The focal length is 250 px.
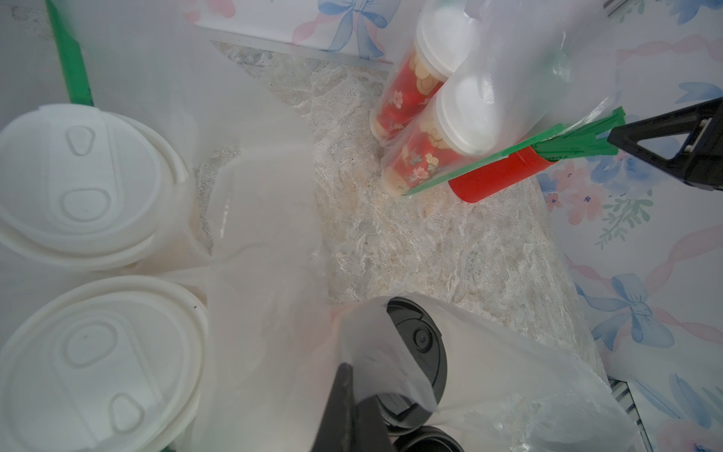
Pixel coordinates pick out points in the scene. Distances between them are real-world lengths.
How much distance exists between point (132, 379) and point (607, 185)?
2.671 ft

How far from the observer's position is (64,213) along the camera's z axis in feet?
0.43

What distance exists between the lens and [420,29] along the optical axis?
0.31 m

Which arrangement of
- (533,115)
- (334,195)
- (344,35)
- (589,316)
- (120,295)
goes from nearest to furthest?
1. (120,295)
2. (533,115)
3. (334,195)
4. (344,35)
5. (589,316)

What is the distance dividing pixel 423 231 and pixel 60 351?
41.1 cm

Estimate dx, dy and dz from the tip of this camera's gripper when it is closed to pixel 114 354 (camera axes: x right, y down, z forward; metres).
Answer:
(-0.117, 0.006, 0.027)

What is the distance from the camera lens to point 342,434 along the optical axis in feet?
0.20

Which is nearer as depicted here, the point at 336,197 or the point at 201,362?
the point at 201,362

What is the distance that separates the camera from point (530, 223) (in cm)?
55.3

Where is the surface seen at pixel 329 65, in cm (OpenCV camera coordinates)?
(-4.6, -27.2, 44.7)

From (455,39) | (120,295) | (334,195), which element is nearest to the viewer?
(120,295)

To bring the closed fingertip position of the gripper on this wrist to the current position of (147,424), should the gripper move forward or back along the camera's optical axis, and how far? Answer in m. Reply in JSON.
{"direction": "forward", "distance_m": 0.025}

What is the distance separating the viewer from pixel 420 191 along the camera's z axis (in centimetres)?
41.3

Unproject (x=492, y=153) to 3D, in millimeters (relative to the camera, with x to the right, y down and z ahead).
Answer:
(149, -78, 274)

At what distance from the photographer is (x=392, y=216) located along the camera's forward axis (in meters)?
0.42

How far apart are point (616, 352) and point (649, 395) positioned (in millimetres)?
83

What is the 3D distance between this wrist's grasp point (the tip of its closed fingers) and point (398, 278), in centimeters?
31.0

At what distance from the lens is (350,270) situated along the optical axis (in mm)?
371

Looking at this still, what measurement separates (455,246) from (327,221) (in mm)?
239

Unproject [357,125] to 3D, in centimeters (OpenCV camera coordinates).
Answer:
(0.3, -17.0, 43.9)

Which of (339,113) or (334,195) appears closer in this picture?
(334,195)

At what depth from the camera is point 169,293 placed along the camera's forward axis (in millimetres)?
144

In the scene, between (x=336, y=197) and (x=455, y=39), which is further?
(x=336, y=197)

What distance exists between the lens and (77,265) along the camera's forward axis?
0.438 ft

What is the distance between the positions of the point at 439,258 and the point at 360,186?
17.8cm

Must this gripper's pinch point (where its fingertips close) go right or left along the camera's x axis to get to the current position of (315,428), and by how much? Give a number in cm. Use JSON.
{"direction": "left", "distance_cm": 2.3}
